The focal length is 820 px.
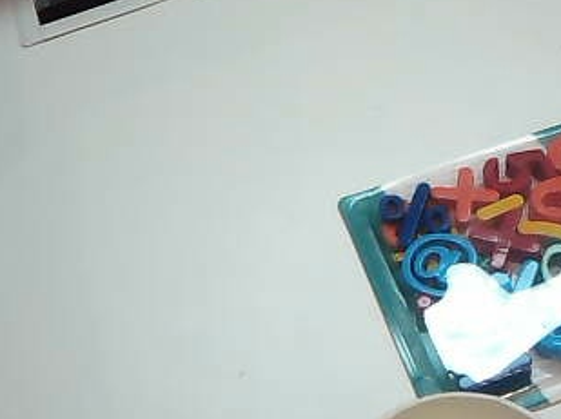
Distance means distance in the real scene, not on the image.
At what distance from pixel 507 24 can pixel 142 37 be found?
0.706ft

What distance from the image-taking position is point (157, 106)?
18.31 inches

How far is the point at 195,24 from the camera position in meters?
0.50

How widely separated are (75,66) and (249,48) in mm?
105

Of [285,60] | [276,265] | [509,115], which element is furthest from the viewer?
[285,60]

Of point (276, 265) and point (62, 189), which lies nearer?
point (276, 265)

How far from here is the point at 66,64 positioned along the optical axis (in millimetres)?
498

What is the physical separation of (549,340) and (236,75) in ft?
0.76

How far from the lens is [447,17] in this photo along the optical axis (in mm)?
466

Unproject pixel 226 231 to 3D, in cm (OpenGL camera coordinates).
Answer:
(-2.7, -1.1, -40.6)

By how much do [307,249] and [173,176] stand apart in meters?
0.09

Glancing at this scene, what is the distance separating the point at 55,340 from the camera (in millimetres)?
388

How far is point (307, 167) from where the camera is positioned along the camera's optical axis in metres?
0.42

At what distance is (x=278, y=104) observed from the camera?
44.9cm

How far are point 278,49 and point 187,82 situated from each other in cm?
5.5

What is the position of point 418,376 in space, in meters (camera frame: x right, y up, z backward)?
(0.058, -0.070, -0.344)

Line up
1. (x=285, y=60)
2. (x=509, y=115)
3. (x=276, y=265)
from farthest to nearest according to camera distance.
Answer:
(x=285, y=60), (x=509, y=115), (x=276, y=265)

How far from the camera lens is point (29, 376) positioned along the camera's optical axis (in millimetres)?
380

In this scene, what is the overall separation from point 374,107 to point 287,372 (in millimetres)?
155

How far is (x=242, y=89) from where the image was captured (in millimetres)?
460

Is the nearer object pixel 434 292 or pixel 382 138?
pixel 434 292

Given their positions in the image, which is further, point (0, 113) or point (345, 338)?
point (0, 113)

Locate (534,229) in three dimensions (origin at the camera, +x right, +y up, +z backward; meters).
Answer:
(0.113, -0.009, -0.362)
